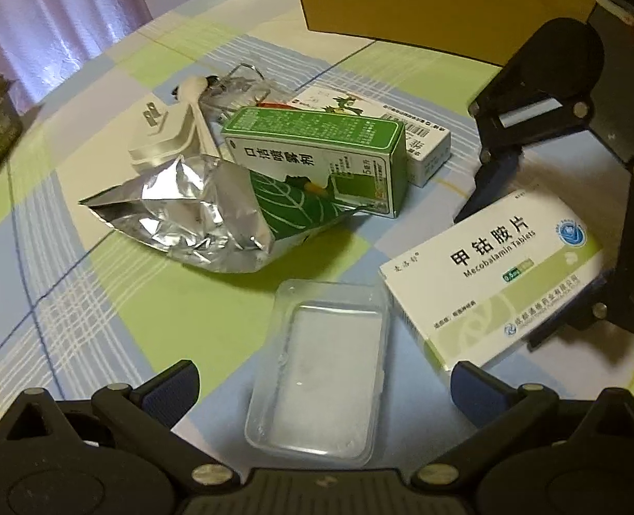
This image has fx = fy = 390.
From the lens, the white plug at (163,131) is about 30.4 cm away.
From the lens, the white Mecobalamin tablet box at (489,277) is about 18.1 cm away.
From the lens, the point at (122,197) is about 23.6 cm away.
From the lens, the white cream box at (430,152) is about 23.5 cm away.
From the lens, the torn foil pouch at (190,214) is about 22.4 cm away.
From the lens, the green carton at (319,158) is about 22.2 cm away.
